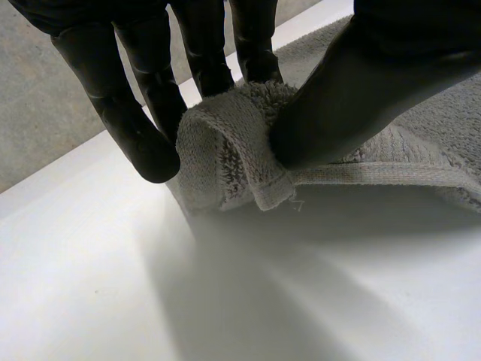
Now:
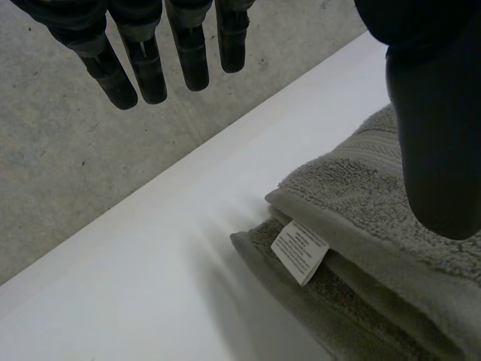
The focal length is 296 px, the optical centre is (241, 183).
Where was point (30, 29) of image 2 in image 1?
out of view
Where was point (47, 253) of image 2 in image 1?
[62, 155]
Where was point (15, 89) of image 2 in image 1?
out of view
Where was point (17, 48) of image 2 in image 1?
out of view
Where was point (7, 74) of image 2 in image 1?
out of view
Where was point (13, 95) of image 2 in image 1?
out of view
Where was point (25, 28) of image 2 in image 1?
out of view
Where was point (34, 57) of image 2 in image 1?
out of view
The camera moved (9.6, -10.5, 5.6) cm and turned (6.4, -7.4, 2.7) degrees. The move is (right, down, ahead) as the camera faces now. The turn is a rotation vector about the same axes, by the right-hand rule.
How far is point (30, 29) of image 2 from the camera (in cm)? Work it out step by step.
Match in image 1: out of view, so can't triangulate
Depth ≈ 47.6 cm
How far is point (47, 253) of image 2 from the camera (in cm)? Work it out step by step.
Match in image 1: (62, 155)
Lens distortion: small
With the camera's turn undone = (62, 155) rotated by (-6.4, 7.4, -2.7) degrees = (111, 196)
Disparity in x = 111 − 47 = 64 px
Pixels from centre = 111 − 241 = -130 px
Depth = (focal length × move right − pixels from centre × move ahead) / disparity = (296 × 9.6 − (-130) × 5.6) / 64 = (2841.6 − (-728)) / 64 = 3569.6 / 64 = 55.8 cm
